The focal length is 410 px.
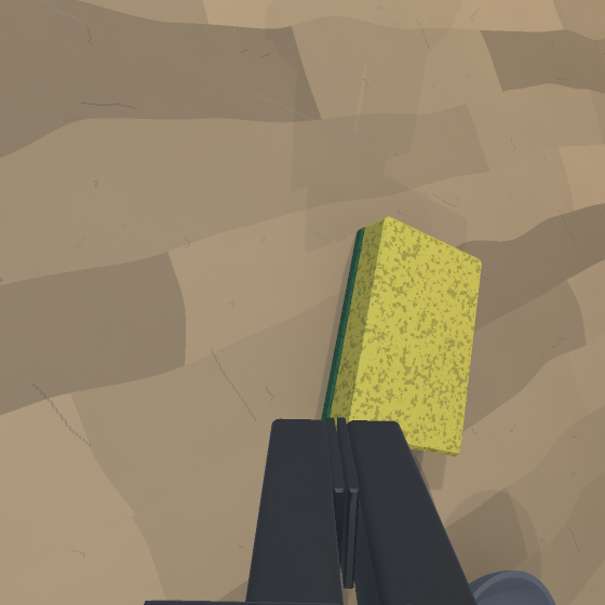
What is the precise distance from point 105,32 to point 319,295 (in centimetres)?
14.1

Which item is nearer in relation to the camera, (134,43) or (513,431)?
(134,43)

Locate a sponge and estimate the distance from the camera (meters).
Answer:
(405, 336), 0.187 meters

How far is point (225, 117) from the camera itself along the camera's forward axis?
7.29 inches

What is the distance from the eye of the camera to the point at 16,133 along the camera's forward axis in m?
0.15

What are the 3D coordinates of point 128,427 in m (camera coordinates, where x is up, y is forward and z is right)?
(-0.047, 0.153, -0.066)

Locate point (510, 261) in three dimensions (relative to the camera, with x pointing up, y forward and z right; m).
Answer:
(0.027, 0.267, 0.136)

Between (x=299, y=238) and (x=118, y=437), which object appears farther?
(x=299, y=238)

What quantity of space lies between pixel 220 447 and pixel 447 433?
0.345 feet

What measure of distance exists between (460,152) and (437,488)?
0.654 ft

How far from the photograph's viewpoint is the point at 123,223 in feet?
0.53

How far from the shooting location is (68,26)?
0.522 feet

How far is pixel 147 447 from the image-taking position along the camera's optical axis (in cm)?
15.6

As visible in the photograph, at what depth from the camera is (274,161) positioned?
0.20 metres

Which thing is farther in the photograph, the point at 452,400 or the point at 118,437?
the point at 452,400

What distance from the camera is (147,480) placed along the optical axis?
0.507 feet

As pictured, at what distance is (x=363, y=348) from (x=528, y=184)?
199mm

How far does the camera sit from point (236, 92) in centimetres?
18.9
